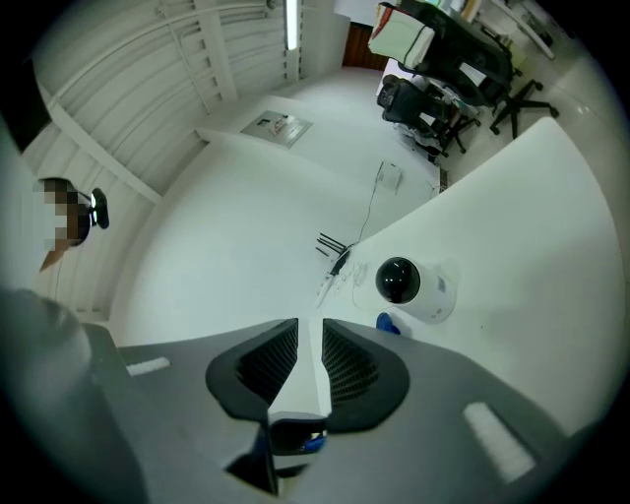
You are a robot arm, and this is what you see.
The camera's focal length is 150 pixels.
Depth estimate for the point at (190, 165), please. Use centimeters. 125 centimeters
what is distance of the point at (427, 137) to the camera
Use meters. 1.18 meters
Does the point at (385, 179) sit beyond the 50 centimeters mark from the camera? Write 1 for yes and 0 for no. 1
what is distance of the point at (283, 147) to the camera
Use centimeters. 113 centimeters
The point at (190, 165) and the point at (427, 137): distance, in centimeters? 263 centimeters
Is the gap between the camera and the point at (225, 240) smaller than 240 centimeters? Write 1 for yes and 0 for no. 1
